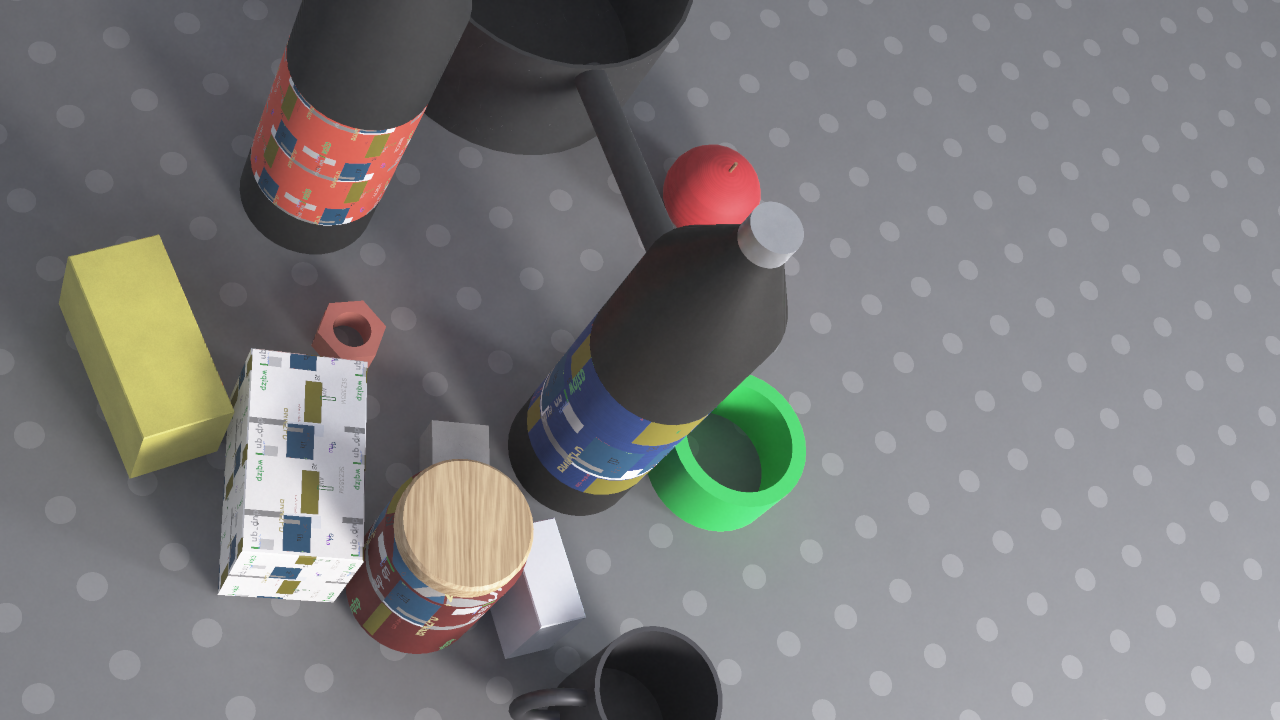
which is deeper point (1265,531) or point (443,525)
point (1265,531)
Please report how much more distance separates the camera from point (539,18) than from the jar at (440,556). [inches] No need to be exact. Leave out the unit.
13
What's the range from the camera to the box at (144,355)? [inches] No need to be exact. Leave out the unit.
39
Give me the range from the camera to point (1020,121). [inches] No need to be exact. Leave out the unit.
56
